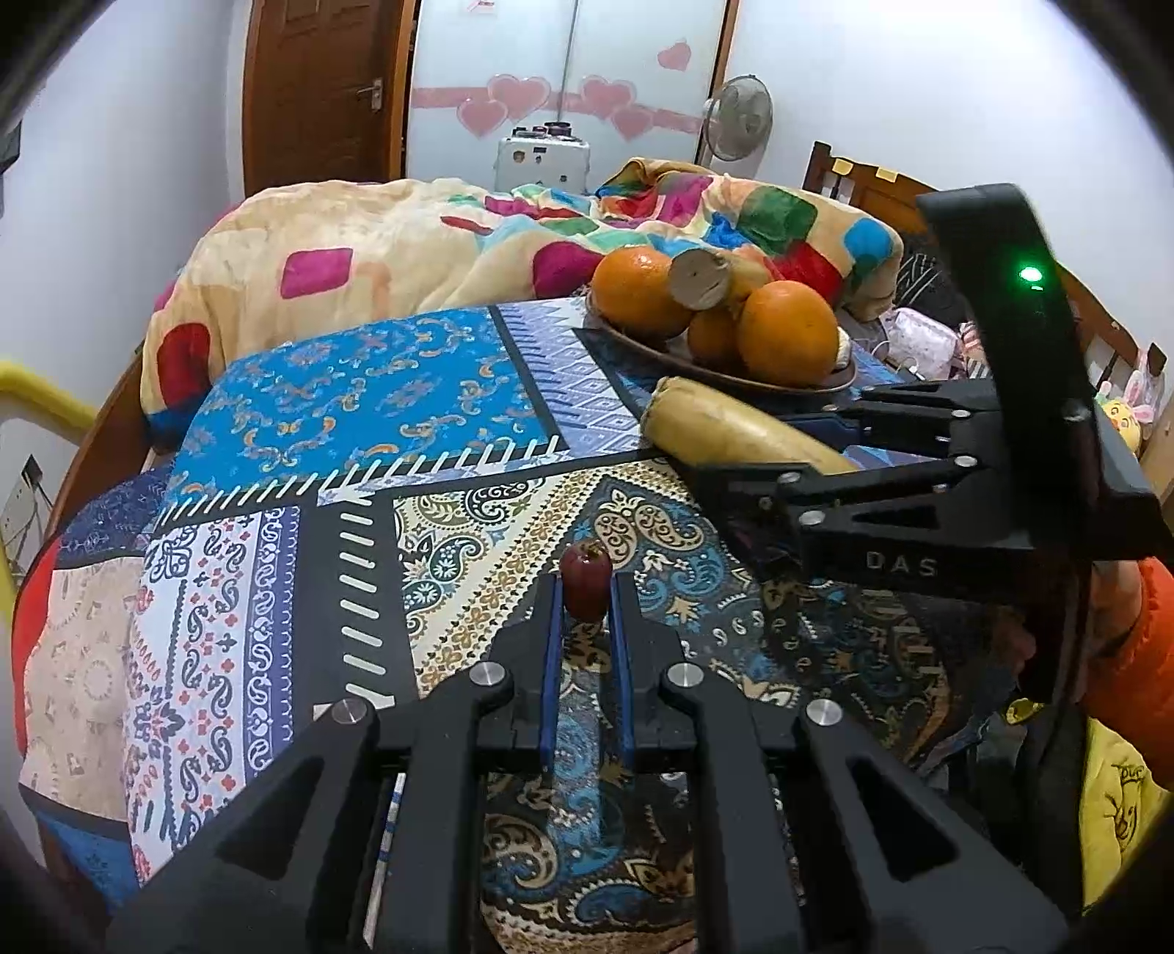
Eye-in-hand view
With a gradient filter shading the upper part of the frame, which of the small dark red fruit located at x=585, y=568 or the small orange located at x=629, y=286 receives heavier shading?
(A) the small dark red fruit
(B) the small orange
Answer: (B) the small orange
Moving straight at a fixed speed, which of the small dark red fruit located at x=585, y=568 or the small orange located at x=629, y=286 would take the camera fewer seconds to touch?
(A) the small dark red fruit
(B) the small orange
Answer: (A) the small dark red fruit
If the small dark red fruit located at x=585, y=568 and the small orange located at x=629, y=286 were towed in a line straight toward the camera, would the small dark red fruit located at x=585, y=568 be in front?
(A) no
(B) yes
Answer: (B) yes
